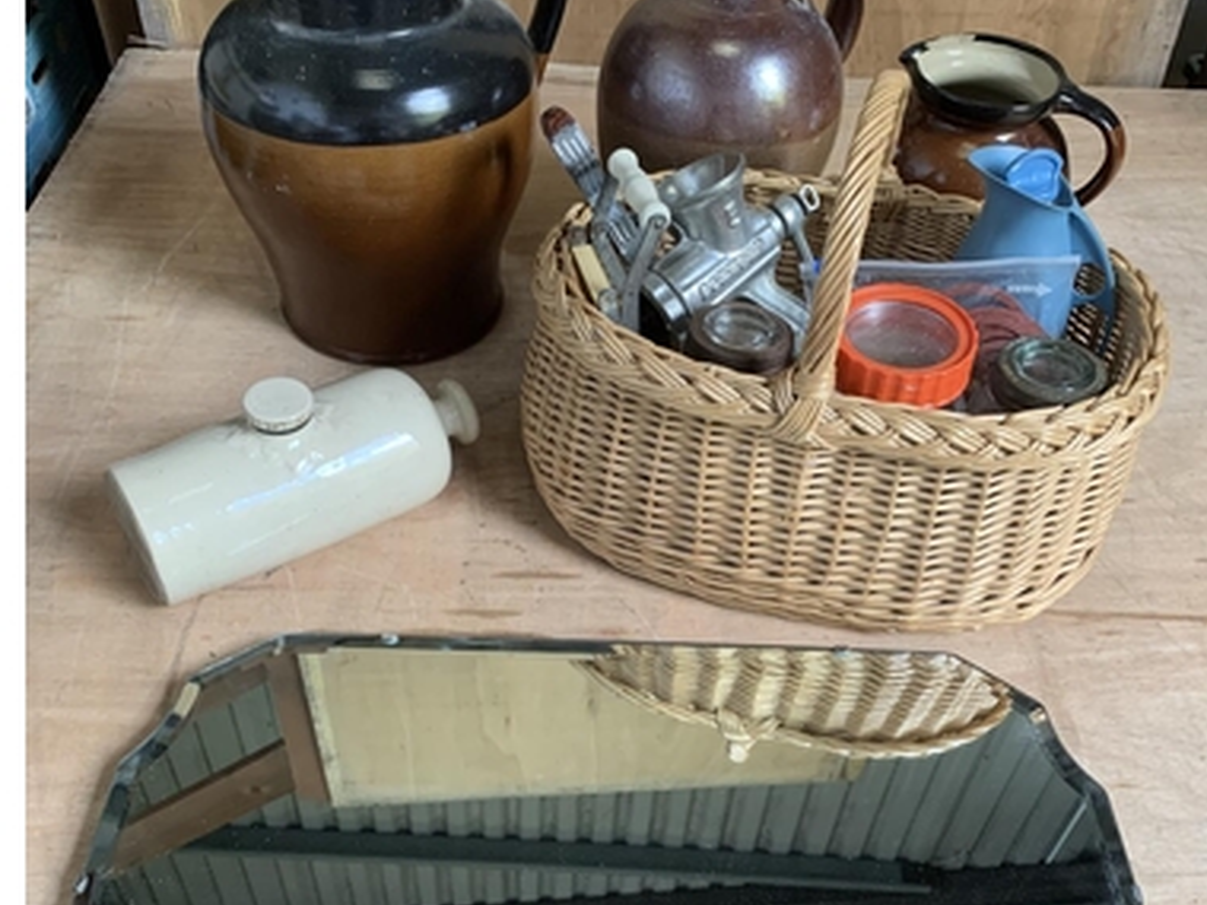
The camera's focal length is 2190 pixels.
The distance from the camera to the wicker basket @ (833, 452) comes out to 1.33 m.
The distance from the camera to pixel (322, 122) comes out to 1.44 m.
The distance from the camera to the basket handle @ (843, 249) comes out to 1.27 m.
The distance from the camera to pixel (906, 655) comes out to 1.42 m.
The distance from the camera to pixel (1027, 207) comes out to 1.45 m.
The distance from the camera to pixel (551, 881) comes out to 1.33 m.
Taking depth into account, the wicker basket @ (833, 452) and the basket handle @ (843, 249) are 0.13 m apart.
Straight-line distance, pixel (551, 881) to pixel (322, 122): 0.52 m.
